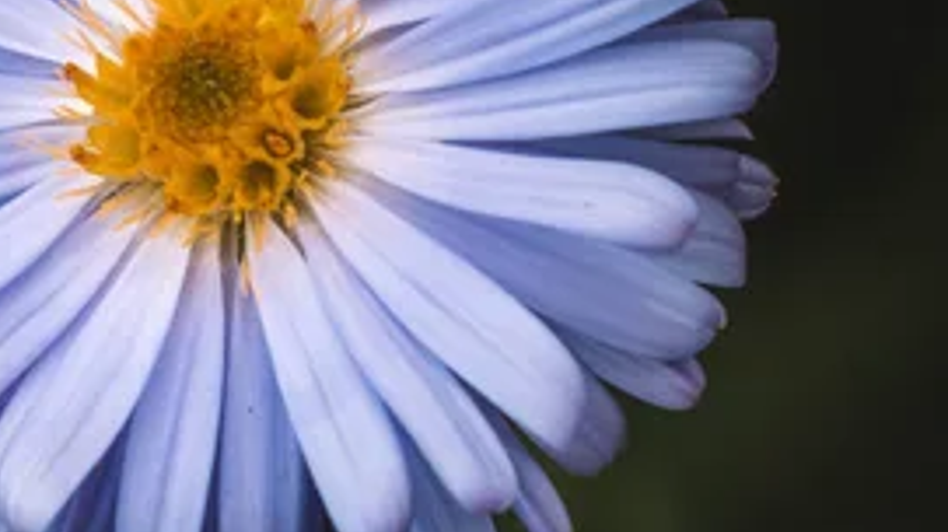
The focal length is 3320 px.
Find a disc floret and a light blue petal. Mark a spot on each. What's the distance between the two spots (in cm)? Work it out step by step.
Disc floret: pixel (218, 85), depth ≈ 11.2 cm
Light blue petal: pixel (589, 92), depth ≈ 10.2 cm
Gap in the image plane ≈ 1.1 cm
Depth gap = 11.2 − 10.2 = 1.0 cm
Straight-line distance = √(gap in the image plane² + depth gap²) = √(1.1² + 1.0²) = 1.5 cm
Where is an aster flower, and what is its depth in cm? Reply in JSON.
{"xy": [246, 124], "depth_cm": 11.1}
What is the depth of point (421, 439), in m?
0.100
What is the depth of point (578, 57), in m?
0.104
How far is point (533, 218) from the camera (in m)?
0.102
